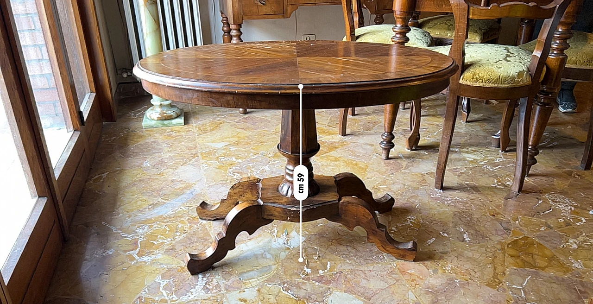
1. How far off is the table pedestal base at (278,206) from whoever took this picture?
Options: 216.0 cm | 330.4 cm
216.0 cm
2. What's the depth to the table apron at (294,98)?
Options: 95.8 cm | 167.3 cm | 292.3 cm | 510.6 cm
167.3 cm
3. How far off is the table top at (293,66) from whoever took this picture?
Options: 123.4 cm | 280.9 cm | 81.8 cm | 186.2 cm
186.2 cm
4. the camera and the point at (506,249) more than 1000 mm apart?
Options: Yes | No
Yes
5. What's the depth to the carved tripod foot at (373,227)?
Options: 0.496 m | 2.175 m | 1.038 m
2.175 m
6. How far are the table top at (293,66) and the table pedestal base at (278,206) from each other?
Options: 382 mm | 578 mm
578 mm
